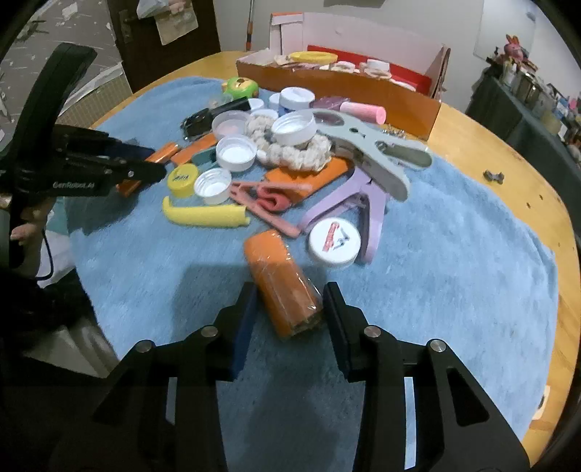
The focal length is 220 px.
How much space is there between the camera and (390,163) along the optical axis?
0.130m

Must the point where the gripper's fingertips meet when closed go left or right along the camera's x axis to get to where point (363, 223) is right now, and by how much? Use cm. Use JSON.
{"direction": "right", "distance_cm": 4.9}

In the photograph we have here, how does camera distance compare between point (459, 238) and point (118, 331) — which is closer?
point (118, 331)

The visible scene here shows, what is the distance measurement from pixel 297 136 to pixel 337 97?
93 millimetres

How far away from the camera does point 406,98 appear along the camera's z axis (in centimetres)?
18.0

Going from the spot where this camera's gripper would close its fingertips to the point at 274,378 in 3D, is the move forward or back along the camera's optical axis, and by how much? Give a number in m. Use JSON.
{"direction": "back", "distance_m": 0.031}

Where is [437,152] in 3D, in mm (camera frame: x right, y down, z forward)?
(167, -89, 201)

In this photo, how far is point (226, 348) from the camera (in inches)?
2.65

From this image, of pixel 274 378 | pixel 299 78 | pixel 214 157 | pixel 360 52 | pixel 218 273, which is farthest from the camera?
pixel 360 52

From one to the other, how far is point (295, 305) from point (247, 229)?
0.063 m

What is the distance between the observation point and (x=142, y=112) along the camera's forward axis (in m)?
0.278

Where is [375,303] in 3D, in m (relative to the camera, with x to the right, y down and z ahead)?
(0.050, 0.042, 0.118)

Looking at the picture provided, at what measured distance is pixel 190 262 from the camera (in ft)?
0.445

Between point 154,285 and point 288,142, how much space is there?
132 mm

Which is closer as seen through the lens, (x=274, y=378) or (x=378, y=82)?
(x=274, y=378)

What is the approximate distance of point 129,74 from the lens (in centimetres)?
85.2

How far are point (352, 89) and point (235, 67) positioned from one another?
0.300 meters

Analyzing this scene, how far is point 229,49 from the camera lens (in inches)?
50.97

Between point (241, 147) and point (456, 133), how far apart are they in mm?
293

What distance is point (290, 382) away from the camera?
0.319ft

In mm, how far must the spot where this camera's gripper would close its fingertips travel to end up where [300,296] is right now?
21

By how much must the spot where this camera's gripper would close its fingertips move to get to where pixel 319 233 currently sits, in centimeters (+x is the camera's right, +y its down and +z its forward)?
(1.7, -3.5, 0.2)

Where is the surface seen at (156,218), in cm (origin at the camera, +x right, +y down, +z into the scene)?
(-10.5, -1.1, 15.6)

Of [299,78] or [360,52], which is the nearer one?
[299,78]

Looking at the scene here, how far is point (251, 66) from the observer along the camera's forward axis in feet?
0.792

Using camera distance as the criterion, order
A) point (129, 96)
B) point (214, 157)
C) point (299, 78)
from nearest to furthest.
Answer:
1. point (214, 157)
2. point (299, 78)
3. point (129, 96)

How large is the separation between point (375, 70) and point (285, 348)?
1.042 ft
